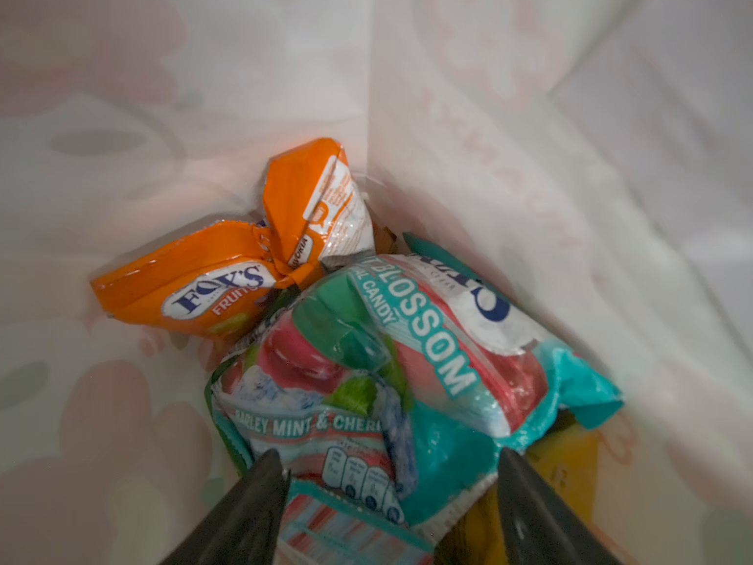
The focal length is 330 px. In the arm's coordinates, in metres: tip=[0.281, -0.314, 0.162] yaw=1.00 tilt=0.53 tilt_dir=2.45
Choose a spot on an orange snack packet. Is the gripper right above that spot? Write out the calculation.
Orange snack packet: pixel (197, 288)
Spot straight below the gripper: (389, 433)
Error right in the image ≈ -0.074 m
Error up in the image ≈ 0.048 m
Image right, in the arm's axes = (cos(yaw), sin(yaw)) = (cos(1.00), sin(1.00)) = (0.540, 0.841)
Image up, in the arm's axes = (-sin(yaw), cos(yaw)) = (-0.841, 0.540)
Move = error right × image right + error up × image up = -0.074 × (0.540, 0.841) + 0.048 × (-0.841, 0.540) = (-0.080, -0.036) m
New position = tip + move = (0.281, -0.314) + (-0.080, -0.036) = (0.201, -0.350) m
Length of the move = √((-0.080)² + (-0.036)²) = 0.088 m
Lined up (within 0.02 m)? 0.088 ≥ 0.02, so no
